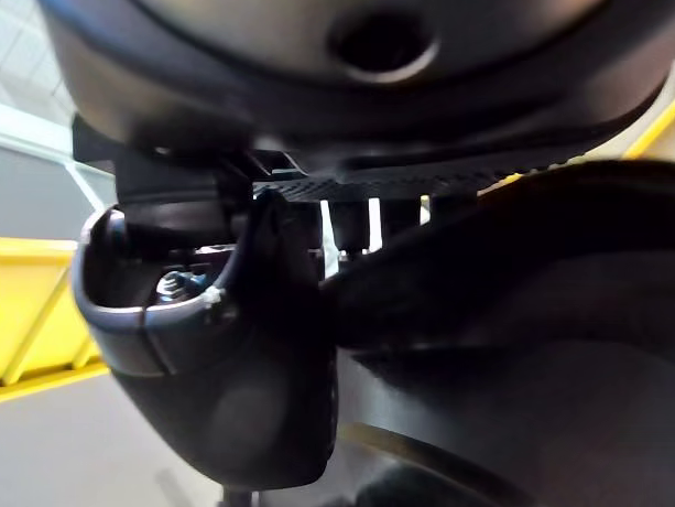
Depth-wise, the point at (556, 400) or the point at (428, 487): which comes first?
point at (428, 487)
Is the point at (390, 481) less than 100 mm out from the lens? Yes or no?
Yes
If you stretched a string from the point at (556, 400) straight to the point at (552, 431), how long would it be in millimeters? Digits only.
7
